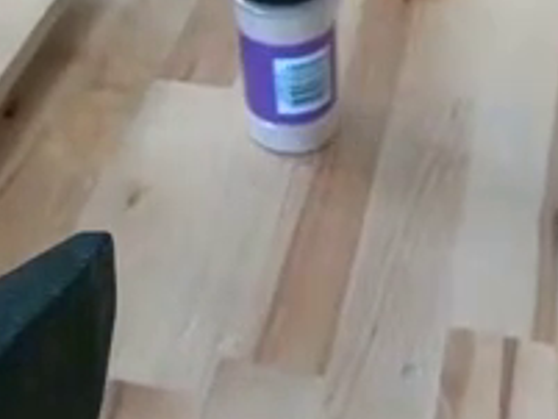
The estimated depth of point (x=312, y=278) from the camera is 0.401 m.
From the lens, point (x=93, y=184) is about 0.445 m away.
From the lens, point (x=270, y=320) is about 0.387 m away.
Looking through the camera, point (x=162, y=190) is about 0.441 m away.
